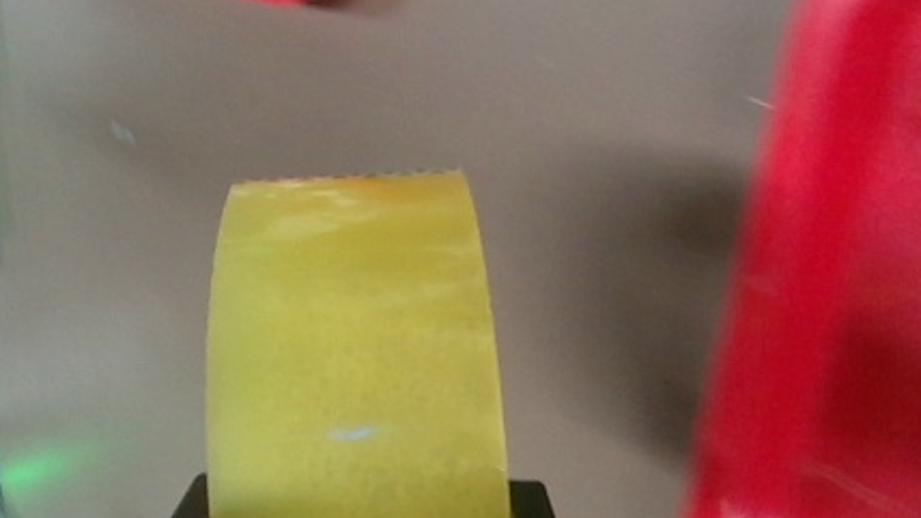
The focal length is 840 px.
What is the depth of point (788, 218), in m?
0.24
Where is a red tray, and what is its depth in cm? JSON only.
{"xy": [907, 473], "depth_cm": 26.4}
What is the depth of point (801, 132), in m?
0.24
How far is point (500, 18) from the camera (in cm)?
34.2
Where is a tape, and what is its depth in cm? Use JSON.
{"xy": [356, 448], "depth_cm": 13.4}
